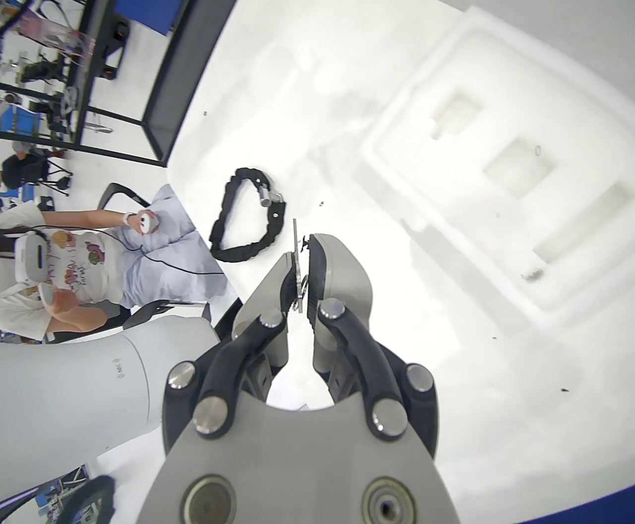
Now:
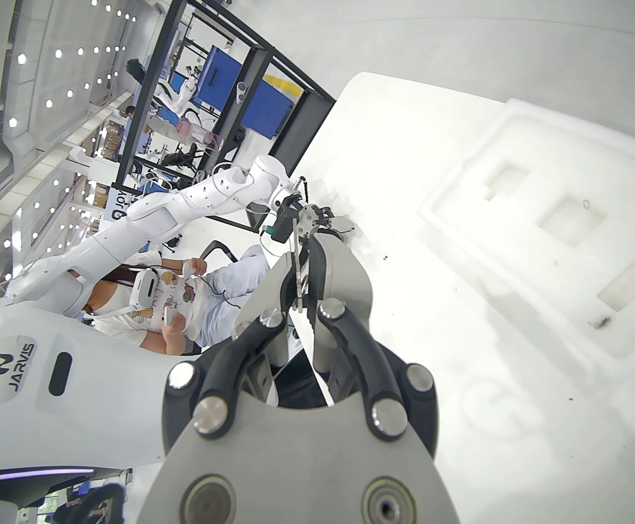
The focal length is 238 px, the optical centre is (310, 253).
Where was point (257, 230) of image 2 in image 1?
[165, 164]
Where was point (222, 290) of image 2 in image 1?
[138, 244]
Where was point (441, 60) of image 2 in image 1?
out of view
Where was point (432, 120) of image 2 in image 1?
[373, 23]
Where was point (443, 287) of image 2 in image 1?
[382, 236]
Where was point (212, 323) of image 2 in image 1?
[135, 283]
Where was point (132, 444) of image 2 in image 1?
[71, 445]
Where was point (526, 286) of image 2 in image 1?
[466, 239]
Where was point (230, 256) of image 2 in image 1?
[138, 200]
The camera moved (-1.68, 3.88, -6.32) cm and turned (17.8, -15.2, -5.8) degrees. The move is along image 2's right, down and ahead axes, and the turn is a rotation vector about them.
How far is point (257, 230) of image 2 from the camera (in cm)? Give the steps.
Match in image 1: (165, 164)
Lens distortion: small
With the camera's turn undone = (165, 164) rotated by (-17.8, 15.2, 5.8) degrees = (252, 238)
Parallax in y = 238 - 230 = 8 px, too small to triangulate
Estimated depth ~ 128.8 cm
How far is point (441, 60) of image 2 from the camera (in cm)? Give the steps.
Match in image 1: out of view, so can't triangulate
Estimated depth ~ 112.3 cm
